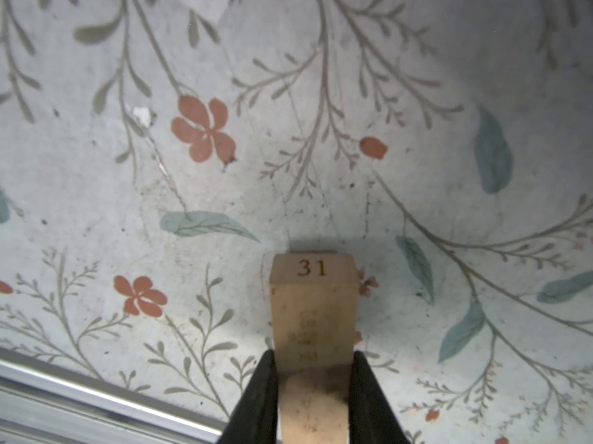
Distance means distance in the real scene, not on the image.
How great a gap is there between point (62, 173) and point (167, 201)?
1.23 inches

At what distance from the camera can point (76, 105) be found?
0.252 feet

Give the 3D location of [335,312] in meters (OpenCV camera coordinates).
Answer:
(0.011, 0.024, 0.077)

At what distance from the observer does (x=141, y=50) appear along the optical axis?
0.230 feet

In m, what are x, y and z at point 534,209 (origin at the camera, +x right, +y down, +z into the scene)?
(0.077, -0.004, 0.081)

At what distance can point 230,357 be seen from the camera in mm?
113

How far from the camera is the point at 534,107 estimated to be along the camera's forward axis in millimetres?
69

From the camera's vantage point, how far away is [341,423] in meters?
0.10

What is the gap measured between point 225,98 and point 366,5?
4.2 cm

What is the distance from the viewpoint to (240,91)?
0.07 meters

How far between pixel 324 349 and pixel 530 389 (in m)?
0.11

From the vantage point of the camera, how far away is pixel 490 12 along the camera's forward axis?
0.201 ft

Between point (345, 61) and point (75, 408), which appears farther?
point (75, 408)

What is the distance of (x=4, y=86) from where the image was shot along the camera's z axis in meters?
0.08

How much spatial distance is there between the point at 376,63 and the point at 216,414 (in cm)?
14.8

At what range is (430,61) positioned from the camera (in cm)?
6.6

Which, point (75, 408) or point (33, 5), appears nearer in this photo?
point (33, 5)

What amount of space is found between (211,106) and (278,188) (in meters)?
0.03

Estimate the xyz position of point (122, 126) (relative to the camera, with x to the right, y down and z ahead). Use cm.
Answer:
(-4.9, -2.5, 7.8)

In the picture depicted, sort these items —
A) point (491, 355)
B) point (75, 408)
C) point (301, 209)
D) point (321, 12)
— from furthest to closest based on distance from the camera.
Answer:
1. point (75, 408)
2. point (491, 355)
3. point (301, 209)
4. point (321, 12)

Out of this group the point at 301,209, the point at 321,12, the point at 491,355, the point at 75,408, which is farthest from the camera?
the point at 75,408

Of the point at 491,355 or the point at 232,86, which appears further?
the point at 491,355

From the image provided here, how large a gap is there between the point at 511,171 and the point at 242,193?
83mm
